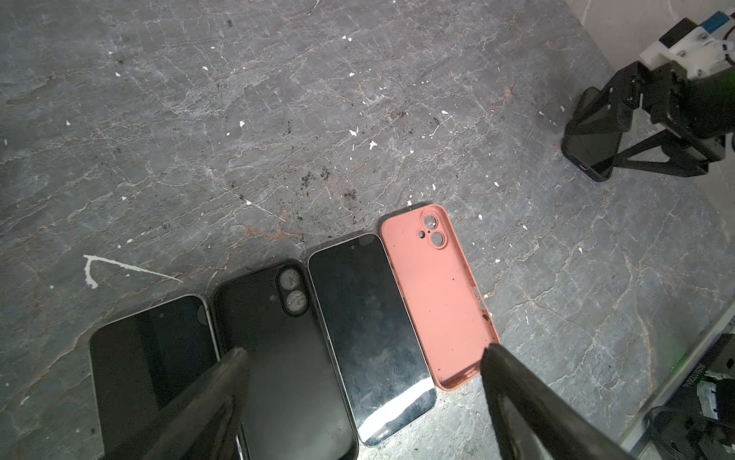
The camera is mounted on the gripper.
**I'm curious, is the black phone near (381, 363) narrower than 4.8 centimeters? Write 1 for yes and 0 for no.**
0

**With the dark phone case near (297, 424) as the goal, is the required motion of the reddish-brown case near (448, 310) to the left or to the right in the image?**
left

**To move the black phone near (381, 363) onto the spot where the reddish-brown case near (448, 310) is, which way and how far in camera left/right, up/down and forward/back? Roughly is fine.**
7 centimeters to the right / 3 centimeters up / 3 centimeters forward

**Does the dark phone case near (297, 424) need to move down or up in the image so that it reaches the reddish-brown case near (448, 310)?**
up

